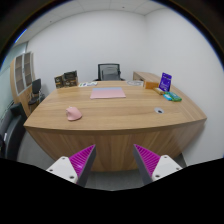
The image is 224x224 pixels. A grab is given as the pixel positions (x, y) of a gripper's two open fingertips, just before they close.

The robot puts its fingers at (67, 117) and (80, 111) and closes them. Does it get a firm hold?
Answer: Yes

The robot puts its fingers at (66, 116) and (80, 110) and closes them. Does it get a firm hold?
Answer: Yes

